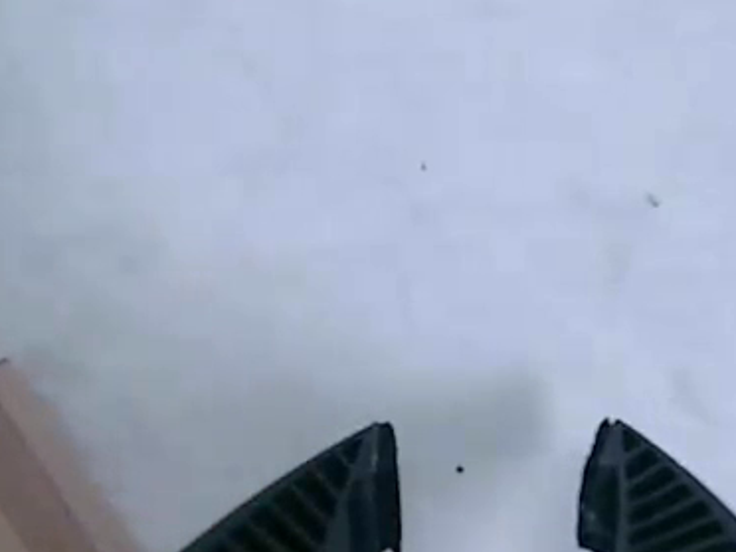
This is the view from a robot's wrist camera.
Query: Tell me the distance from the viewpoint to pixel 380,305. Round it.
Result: 14cm
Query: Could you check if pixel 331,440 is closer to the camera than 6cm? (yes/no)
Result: no
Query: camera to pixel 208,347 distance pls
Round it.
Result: 14cm
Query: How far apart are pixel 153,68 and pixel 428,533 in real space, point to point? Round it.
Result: 8cm
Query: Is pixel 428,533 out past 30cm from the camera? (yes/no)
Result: no
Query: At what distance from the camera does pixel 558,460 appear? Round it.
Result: 14cm
